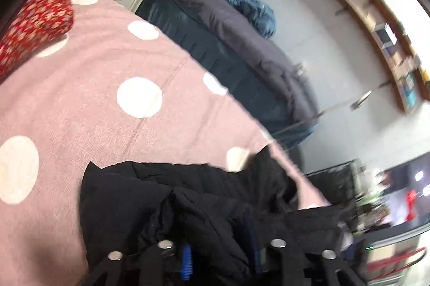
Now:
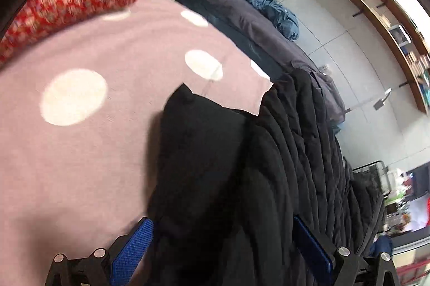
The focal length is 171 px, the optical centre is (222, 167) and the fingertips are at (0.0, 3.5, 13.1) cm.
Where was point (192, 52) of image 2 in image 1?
[127, 84]
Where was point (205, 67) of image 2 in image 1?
[140, 101]
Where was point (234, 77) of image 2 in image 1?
[176, 103]
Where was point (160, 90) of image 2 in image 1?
[85, 150]
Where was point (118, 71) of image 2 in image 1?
[45, 134]
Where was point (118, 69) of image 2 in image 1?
[44, 130]
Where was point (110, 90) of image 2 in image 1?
[40, 159]
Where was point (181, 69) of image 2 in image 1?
[110, 112]
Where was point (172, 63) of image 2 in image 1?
[101, 107]
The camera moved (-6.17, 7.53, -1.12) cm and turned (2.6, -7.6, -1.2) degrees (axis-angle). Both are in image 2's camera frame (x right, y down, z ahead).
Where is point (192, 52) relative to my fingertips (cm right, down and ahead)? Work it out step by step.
In image 1: (127, 84)
Lens distortion: too large to triangulate
Depth: about 24.2 cm
Right of the camera: about -5.0 cm
Down from the camera: about -19.8 cm
Offset = (right, down, depth) - fingertips = (-5.0, -19.8, 24.2) - (0.0, 3.5, 13.1) = (-5.0, -23.3, 11.1) cm
Is that point where the fingertips would close? no
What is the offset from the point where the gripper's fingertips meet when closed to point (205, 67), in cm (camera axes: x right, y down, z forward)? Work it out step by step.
In image 1: (140, 101)
Lens distortion: too large to triangulate
Depth: about 24.7 cm
Right of the camera: about -2.7 cm
Down from the camera: about -16.7 cm
Offset = (right, down, depth) - fingertips = (-2.7, -16.7, 24.7) - (0.0, 3.5, 13.1) = (-2.7, -20.2, 11.6) cm
Is that point where the fingertips would close? no
